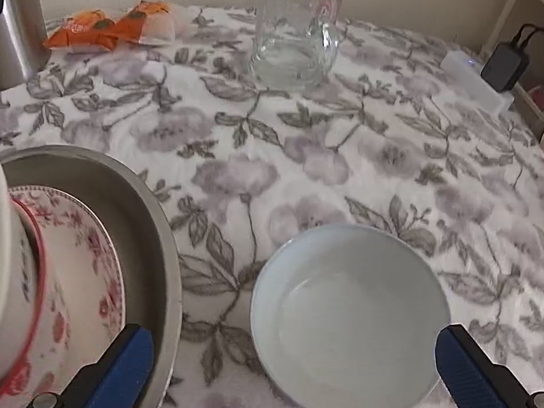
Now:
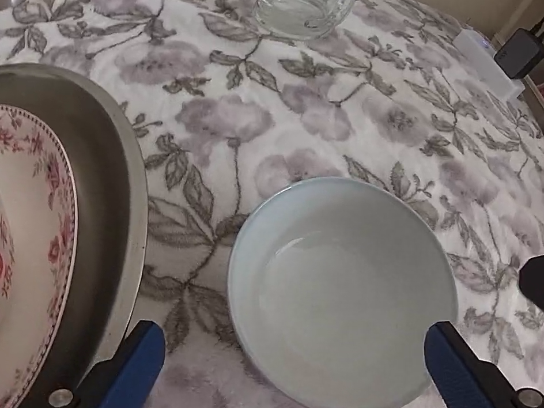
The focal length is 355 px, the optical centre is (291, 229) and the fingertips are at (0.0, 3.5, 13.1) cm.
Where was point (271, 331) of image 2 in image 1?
[292, 359]
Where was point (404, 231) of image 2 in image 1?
[401, 264]
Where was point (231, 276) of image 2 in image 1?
[253, 316]
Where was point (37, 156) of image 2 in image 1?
[78, 229]
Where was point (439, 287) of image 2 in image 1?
[435, 309]
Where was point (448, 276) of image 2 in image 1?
[443, 299]
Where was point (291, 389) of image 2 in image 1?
[313, 406]
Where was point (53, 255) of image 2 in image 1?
[104, 312]
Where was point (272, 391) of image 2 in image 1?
out of view
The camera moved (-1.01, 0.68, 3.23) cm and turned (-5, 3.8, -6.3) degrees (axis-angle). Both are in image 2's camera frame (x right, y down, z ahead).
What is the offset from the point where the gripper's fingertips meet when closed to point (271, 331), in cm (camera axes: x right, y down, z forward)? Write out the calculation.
Match in image 1: (292, 359)
Lens distortion: small
Without the rotation = (292, 359) rotated by (5, -3.8, 6.3) degrees = (256, 323)
Shift in x = 256 − 271 = -15 px
Pixels from centre = 256 − 291 = -35 px
Depth = (focal length × move right − pixels from centre × move ahead) / shift = (355 × (-1.01) − (-35) × 3.23) / (-15) = (-358.55 − (-113.05)) / (-15) = -245.5 / (-15) = 16.4 cm
Right of the camera ≈ -1.0 cm
Down from the camera ≈ 4.9 cm
Offset = (right, down, depth) − fingertips = (-1.0, 4.9, 16.4) − (0.0, 3.5, 13.1) = (-1.0, 1.4, 3.3) cm
Would the fingertips close on that exact spot? no
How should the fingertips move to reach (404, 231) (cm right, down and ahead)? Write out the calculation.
Match in image 1: (401, 264)
Lens distortion: small
Without the rotation = (401, 264) rotated by (5, -3.8, 6.3) degrees = (372, 243)
Shift in x = 372 − 404 = -32 px
Pixels from centre = 372 − 291 = 81 px
Depth = (focal length × move right − pixels from centre × move ahead) / shift = (355 × (-1.01) − 81 × 3.23) / (-32) = (-358.55 − 261.63) / (-32) = -620.18 / (-32) = 19.4 cm
Right of the camera ≈ 6.4 cm
Down from the camera ≈ 0.1 cm
Offset = (right, down, depth) − fingertips = (6.4, 0.1, 19.4) − (0.0, 3.5, 13.1) = (6.4, -3.4, 6.3) cm
Would the fingertips close on that exact spot? no
